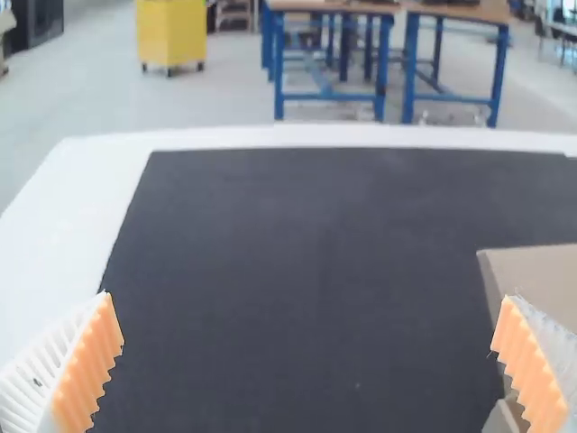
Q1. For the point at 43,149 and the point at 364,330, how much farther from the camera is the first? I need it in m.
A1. 2.618 m

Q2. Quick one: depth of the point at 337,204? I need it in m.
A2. 0.783 m

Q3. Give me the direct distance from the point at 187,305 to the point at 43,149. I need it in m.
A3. 3.249 m

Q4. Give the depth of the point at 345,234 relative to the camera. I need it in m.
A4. 0.707 m

